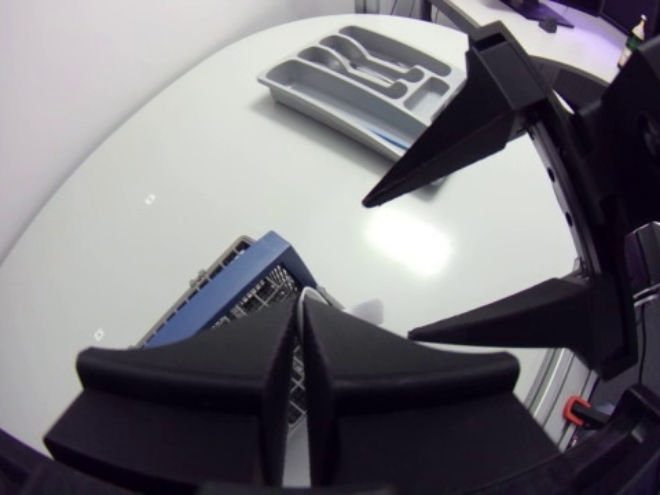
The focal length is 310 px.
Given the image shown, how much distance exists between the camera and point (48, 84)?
13.81 inches

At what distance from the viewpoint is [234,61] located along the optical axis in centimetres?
61.3

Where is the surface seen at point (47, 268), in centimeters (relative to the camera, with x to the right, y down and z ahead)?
(-51.4, 5.2, 39.8)

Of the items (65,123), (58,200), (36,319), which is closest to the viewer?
(36,319)

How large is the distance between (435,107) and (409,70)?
11.9 centimetres

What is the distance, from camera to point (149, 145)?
1.659 ft

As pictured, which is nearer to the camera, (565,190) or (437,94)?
(565,190)

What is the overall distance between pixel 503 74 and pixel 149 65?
0.734m

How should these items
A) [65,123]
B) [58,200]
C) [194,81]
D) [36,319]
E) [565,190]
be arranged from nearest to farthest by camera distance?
1. [565,190]
2. [36,319]
3. [65,123]
4. [58,200]
5. [194,81]

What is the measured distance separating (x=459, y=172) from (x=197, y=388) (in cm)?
47.9

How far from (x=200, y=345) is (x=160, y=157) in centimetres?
54.9

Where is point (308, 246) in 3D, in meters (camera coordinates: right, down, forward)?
(-0.027, -0.001, 0.400)

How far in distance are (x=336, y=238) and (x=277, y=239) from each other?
0.768 feet

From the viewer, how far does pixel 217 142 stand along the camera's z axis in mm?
492

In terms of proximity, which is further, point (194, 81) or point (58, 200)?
point (194, 81)

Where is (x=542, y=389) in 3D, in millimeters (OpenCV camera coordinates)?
(255, 171, 278)

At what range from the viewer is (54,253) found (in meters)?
0.411

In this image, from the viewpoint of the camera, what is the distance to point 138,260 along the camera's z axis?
1.314 feet

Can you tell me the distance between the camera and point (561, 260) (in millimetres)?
370

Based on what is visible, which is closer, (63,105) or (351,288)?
(351,288)

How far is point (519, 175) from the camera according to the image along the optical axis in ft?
1.433

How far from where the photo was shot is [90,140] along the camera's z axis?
1.672 feet

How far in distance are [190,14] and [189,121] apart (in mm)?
309
